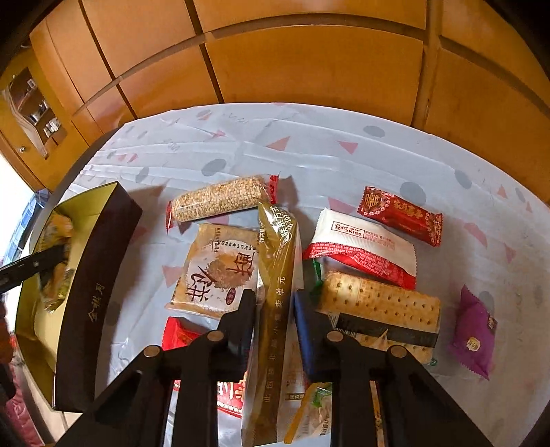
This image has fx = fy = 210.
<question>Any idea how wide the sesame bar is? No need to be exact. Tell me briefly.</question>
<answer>3 cm wide.</answer>
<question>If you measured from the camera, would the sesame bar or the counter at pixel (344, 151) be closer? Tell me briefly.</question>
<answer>It looks like the sesame bar is nearer.</answer>
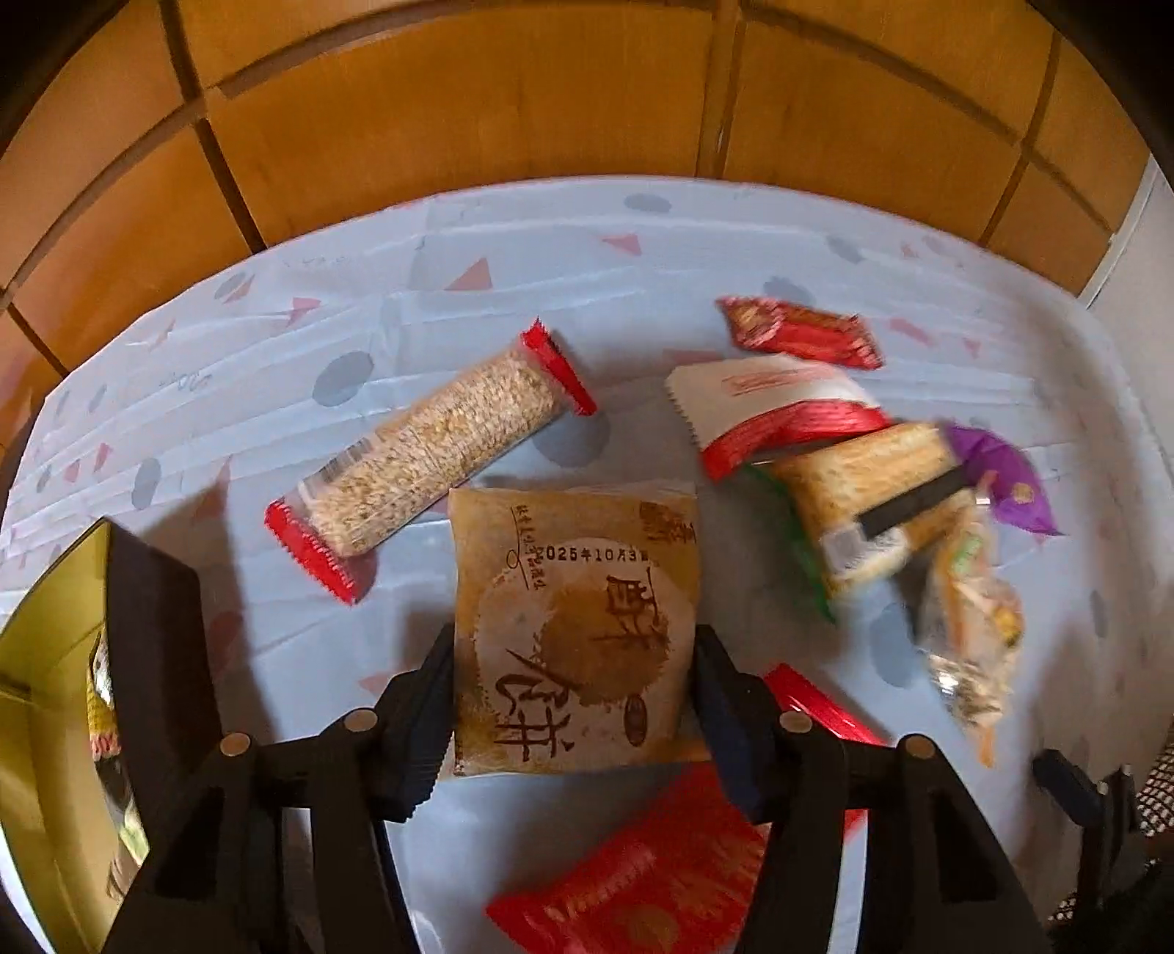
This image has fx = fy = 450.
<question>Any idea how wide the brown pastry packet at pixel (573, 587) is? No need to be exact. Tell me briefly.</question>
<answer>6 cm wide.</answer>
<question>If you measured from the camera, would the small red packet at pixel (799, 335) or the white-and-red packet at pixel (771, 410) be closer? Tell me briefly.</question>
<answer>It looks like the white-and-red packet is nearer.</answer>
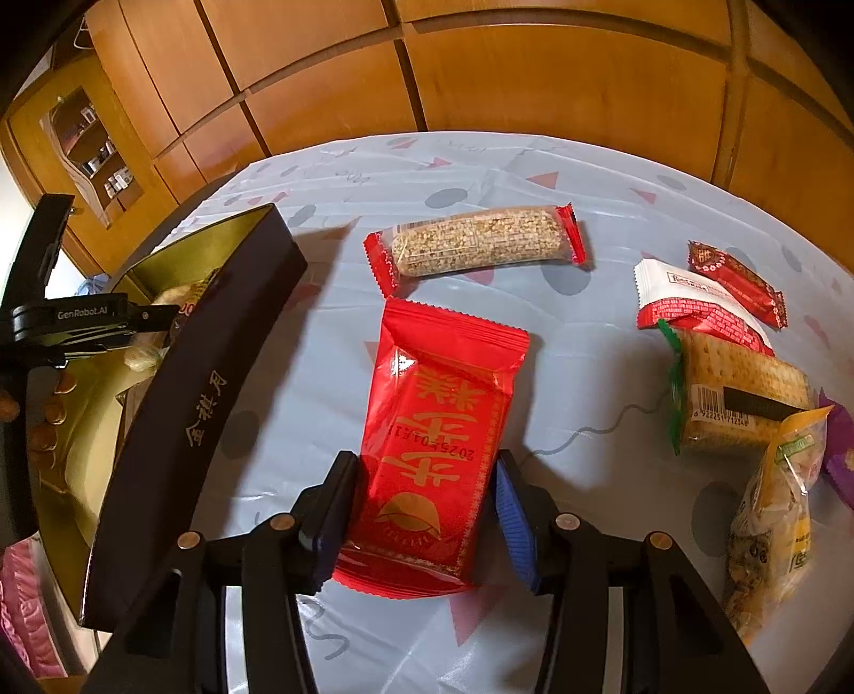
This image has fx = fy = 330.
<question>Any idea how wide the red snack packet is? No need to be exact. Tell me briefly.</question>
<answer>4 cm wide.</answer>
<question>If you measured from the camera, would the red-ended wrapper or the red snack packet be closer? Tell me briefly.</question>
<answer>It looks like the red snack packet is nearer.</answer>
